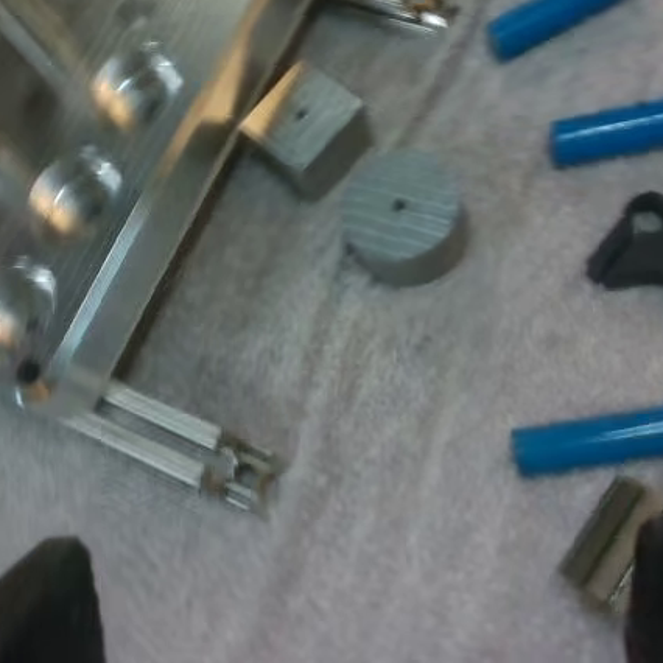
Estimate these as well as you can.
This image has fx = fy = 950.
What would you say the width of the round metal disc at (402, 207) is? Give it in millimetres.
48 millimetres
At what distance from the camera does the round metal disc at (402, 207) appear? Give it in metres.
0.378 metres
